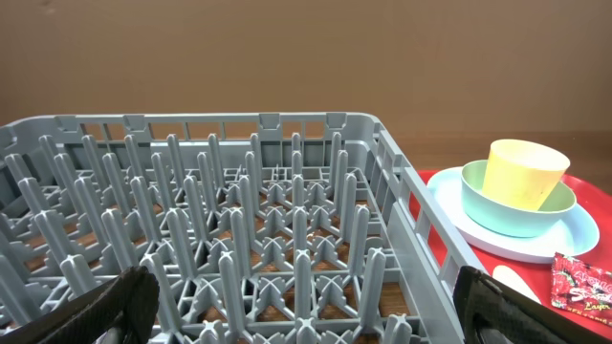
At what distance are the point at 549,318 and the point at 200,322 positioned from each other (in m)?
0.258

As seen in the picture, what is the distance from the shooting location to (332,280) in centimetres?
27.2

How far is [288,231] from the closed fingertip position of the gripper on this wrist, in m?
0.263

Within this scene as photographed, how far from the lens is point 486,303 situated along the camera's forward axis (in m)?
0.079

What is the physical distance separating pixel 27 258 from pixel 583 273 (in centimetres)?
54.8

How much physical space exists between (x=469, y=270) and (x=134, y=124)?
1.503 ft

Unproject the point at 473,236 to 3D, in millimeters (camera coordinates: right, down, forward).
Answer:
(184, 70, 338)

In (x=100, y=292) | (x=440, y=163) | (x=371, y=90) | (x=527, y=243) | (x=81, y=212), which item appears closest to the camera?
(x=100, y=292)

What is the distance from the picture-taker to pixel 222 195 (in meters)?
0.420

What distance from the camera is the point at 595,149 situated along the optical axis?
58.1 centimetres

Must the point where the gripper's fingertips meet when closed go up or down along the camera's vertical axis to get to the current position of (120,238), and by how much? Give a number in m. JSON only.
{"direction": "down", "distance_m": 0.021}

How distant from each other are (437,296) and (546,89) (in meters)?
0.588

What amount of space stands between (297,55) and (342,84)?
0.098 metres

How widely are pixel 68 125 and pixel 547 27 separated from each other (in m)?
0.791

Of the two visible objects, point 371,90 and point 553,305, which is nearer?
point 553,305

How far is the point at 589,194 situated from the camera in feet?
1.403

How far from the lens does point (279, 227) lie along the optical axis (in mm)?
363

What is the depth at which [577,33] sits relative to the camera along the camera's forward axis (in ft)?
1.816

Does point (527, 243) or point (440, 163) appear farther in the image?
point (440, 163)

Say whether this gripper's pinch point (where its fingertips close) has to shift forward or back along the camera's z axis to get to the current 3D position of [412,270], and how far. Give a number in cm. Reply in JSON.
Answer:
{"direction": "forward", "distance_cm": 17.7}

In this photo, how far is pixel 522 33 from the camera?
0.548 meters

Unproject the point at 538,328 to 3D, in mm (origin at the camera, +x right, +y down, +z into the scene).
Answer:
(46, 31, 61)

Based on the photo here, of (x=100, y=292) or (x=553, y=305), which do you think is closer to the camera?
(x=100, y=292)

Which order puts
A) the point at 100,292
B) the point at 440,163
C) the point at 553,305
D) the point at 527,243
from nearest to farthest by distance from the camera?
the point at 100,292 → the point at 553,305 → the point at 527,243 → the point at 440,163

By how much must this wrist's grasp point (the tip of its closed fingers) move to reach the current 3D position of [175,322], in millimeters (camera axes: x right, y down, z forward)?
(-101, 83, 144)

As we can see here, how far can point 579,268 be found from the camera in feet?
0.969

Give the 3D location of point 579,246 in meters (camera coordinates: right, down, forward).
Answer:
(0.294, 0.079, 0.331)
